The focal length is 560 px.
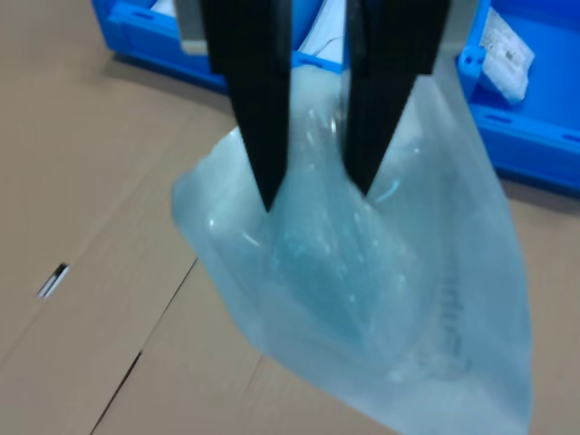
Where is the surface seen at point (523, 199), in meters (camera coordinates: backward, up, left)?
(-0.466, 0.014, -0.190)

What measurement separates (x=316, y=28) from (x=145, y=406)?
1.240 ft

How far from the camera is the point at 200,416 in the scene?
0.335 m

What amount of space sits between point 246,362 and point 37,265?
0.162 metres

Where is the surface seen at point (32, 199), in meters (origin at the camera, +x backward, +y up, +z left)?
(-0.428, 0.012, 0.197)

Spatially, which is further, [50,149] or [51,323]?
[50,149]

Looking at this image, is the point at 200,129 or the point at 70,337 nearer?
the point at 70,337

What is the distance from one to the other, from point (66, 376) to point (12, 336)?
0.155 ft

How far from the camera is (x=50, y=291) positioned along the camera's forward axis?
1.246 ft

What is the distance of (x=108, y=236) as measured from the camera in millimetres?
412

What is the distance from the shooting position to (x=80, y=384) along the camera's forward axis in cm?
34.2

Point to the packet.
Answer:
[381,300]

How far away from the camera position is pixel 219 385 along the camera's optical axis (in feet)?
1.140

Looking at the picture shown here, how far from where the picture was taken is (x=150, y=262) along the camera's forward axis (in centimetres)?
40.1

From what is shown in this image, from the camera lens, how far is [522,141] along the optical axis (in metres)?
0.434

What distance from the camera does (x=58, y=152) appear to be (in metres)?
0.461

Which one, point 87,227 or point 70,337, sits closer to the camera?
point 70,337

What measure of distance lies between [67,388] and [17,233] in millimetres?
130
